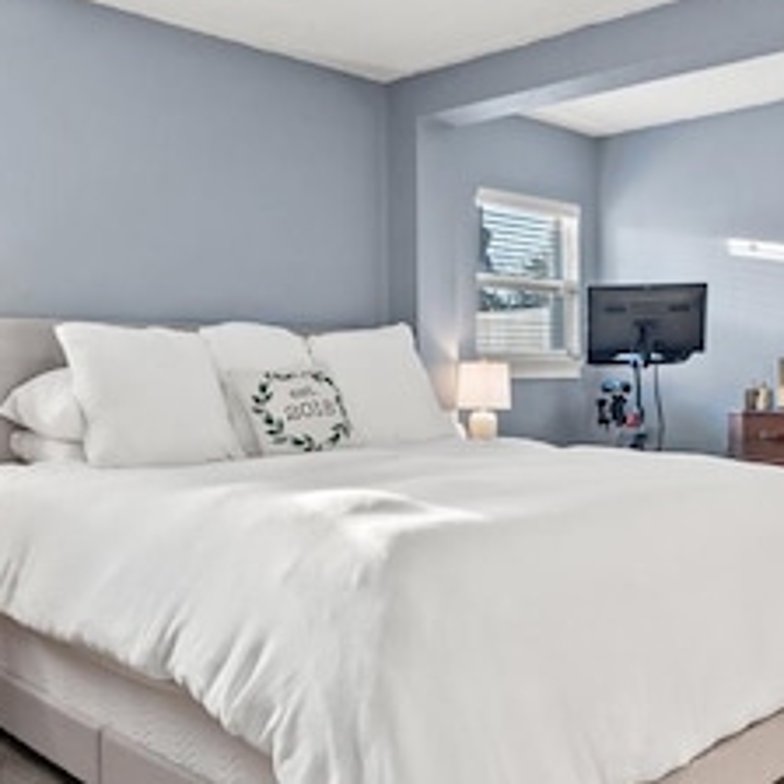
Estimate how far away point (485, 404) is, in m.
5.062
